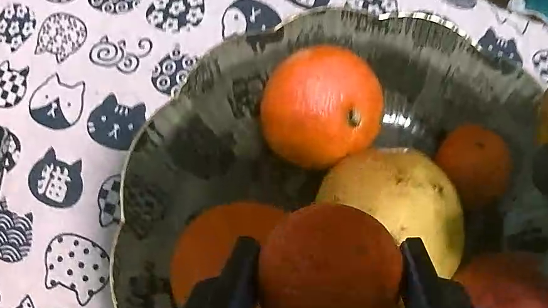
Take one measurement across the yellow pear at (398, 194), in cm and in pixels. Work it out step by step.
Physical size: about 6.2 cm
Endpoints: (341, 160), (464, 234)
Apparent size = sqrt((464 - 341)^2 + (234 - 160)^2) = 144 px
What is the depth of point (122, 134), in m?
0.202
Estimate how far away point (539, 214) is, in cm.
20.7
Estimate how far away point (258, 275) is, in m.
0.103
